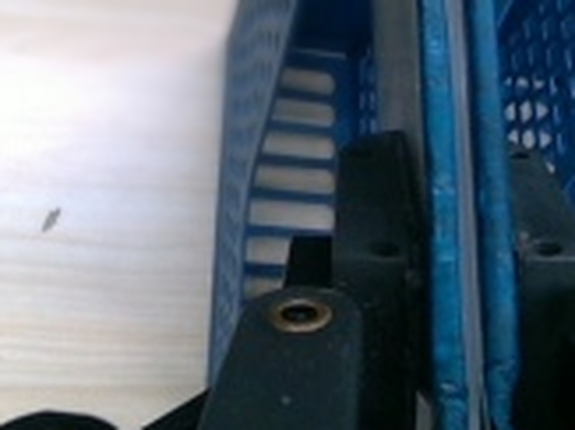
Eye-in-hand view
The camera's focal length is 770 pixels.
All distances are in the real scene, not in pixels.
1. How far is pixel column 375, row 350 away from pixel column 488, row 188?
About 22 millimetres apart.
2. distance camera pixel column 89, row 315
Its depth is about 434 millimetres.
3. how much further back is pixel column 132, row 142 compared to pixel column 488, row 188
Roughly 386 millimetres.
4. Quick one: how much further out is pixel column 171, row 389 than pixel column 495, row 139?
Roughly 346 millimetres farther from the camera.
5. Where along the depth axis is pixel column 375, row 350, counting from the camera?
85 millimetres.
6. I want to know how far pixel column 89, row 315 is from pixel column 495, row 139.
~378 millimetres
